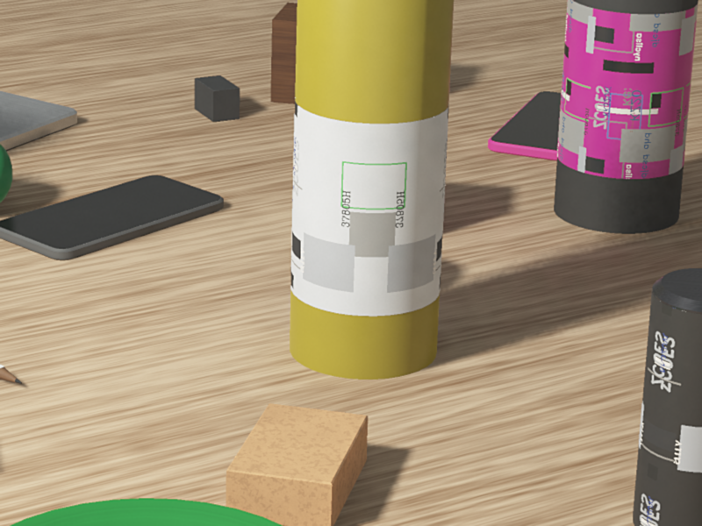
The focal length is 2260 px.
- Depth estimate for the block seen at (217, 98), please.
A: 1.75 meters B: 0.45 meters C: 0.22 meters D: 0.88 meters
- A
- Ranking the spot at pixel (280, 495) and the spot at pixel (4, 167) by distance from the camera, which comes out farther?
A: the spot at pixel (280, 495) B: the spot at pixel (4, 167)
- B
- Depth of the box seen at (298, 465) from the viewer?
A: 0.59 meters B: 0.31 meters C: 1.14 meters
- C
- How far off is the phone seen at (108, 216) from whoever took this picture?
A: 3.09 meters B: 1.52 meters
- B
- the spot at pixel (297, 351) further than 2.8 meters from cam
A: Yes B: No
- B
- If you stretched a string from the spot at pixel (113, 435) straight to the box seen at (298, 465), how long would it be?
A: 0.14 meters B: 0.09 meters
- A
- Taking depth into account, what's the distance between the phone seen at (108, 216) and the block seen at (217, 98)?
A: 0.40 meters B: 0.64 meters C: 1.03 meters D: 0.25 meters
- D
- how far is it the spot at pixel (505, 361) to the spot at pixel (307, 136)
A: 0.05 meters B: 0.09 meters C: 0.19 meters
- C
